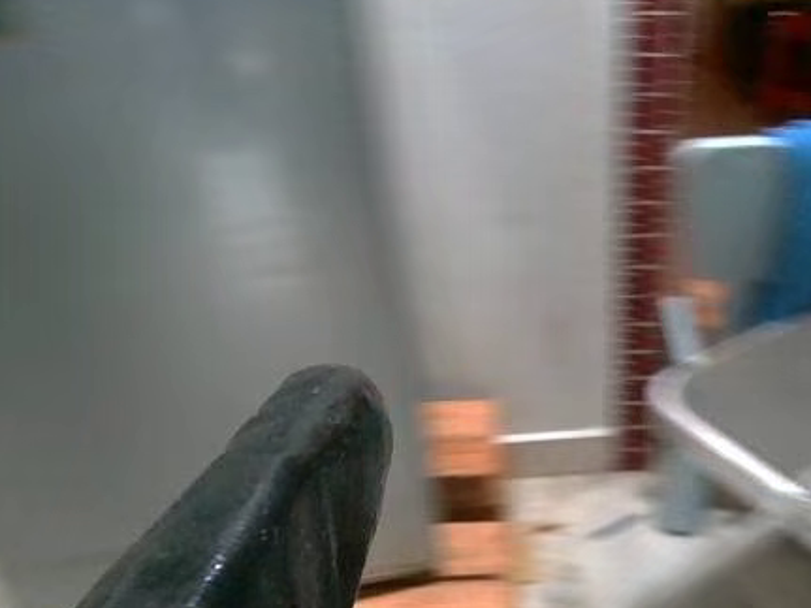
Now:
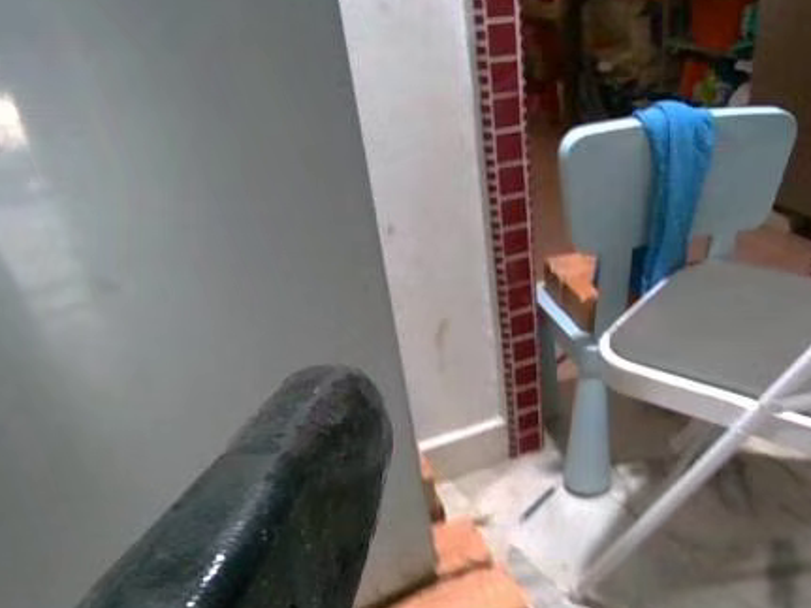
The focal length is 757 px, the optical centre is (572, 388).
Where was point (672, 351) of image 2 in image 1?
[734, 408]
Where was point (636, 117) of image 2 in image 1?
[774, 136]
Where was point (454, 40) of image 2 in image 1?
[593, 31]
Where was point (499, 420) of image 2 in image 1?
[601, 431]
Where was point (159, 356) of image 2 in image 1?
[159, 312]
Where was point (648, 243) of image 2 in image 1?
[769, 279]
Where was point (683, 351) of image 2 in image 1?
[747, 411]
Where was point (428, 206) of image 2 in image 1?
[552, 200]
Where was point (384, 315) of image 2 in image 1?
[392, 311]
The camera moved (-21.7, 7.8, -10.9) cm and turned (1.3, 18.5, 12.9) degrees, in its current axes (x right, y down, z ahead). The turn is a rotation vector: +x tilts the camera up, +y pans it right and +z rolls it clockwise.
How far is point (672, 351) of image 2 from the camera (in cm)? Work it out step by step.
Same point in image 1: (734, 408)
Lens distortion: small
With the camera's turn undone = (734, 408) rotated by (-1.3, -18.5, -12.9) degrees = (491, 416)
Shift in x = 491 - 672 = -181 px
Pixels from centre = 491 - 572 = -81 px
Depth = (focal length * move right - pixels from centre * move ahead) / shift = (757 * (-21.7) - (-81) * (-10.9)) / (-181) = (-16426.9 - 882.9) / (-181) = -17309.8 / (-181) = 95.6 cm
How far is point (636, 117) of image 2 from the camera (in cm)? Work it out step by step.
Same point in image 1: (774, 136)
Lens distortion: small
With the camera's turn undone = (774, 136) rotated by (-1.3, -18.5, -12.9) degrees = (469, 149)
Shift in x = 469 - 636 = -167 px
Pixels from centre = 469 - 572 = -103 px
Depth = (focal length * move right - pixels from centre * move ahead) / shift = (757 * (-21.7) - (-103) * (-10.9)) / (-167) = (-16426.9 - 1122.7) / (-167) = -17549.6 / (-167) = 105.1 cm
